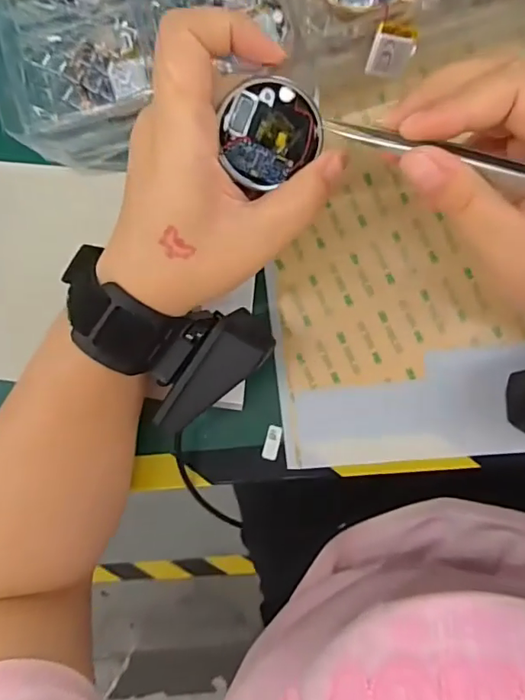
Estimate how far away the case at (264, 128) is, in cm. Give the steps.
Edge pixels: (264, 76), (264, 194)
Physical size ≈ 4.8 cm
Apparent size = 194 − 76 = 118 px
Focal length ≈ 510 px
Depth = focal length × physical size / apparent size = 510 × 4.8 / 118 = 20.7 cm
